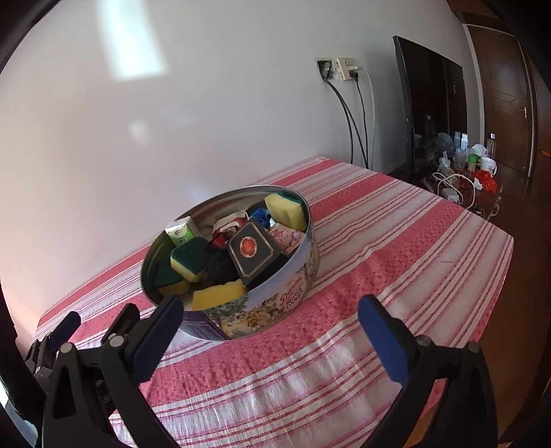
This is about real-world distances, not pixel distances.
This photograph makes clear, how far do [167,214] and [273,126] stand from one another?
410 millimetres

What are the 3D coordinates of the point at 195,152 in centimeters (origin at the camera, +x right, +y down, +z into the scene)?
(-19.8, -22.9, 52.0)

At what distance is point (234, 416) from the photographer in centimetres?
16.0

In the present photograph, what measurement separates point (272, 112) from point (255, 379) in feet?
2.09

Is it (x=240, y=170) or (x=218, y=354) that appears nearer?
(x=218, y=354)

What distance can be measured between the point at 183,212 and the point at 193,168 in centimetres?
13.0

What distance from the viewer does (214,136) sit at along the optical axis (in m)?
0.52

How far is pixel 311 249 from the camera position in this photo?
0.24 m

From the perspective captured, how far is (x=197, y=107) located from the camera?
46.1 centimetres

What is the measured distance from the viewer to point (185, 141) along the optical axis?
493 millimetres

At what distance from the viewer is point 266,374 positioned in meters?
0.19

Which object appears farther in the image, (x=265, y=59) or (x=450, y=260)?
(x=265, y=59)

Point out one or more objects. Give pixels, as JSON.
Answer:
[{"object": "dark screen", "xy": [430, 103]}, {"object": "mug", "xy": [487, 165]}]

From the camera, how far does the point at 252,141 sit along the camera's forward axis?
57.6 cm

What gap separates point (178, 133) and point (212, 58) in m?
0.23

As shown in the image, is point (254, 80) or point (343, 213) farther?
point (254, 80)

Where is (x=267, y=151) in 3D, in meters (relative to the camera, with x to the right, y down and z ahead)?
(-0.006, -0.259, 0.609)

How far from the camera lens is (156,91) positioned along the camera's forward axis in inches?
15.26
